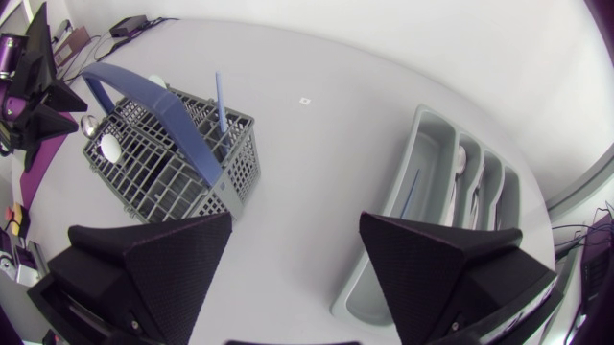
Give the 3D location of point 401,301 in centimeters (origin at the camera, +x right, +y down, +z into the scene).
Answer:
(3.9, 5.3, 6.3)

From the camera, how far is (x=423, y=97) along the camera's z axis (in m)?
0.437

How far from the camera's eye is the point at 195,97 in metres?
0.233

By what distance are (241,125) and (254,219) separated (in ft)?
0.440

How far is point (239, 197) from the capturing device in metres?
0.257

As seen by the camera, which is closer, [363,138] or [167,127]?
[167,127]

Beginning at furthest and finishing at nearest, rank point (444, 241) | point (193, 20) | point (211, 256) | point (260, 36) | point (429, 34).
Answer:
point (193, 20), point (260, 36), point (429, 34), point (211, 256), point (444, 241)

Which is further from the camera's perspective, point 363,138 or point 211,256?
point 363,138

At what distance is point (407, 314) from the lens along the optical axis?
0.190 feet

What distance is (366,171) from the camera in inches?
12.99

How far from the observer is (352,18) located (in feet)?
1.528

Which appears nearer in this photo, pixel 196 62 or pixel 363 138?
pixel 363 138

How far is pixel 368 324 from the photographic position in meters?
0.188

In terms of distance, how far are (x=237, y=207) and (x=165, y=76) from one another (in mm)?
420

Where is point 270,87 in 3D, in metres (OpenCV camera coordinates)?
(-0.057, -0.149, 0.420)

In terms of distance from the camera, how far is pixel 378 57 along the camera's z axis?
50.9cm

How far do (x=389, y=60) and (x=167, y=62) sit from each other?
0.603m

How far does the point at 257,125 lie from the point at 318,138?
0.353 ft

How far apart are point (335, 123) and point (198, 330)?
39.1cm

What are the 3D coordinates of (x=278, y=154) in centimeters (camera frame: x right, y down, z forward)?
(-3.0, -1.1, 33.9)

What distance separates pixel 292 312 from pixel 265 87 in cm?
39.4

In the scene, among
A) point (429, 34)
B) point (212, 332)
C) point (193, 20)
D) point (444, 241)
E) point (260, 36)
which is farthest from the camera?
point (193, 20)

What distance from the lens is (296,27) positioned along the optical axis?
0.553 metres
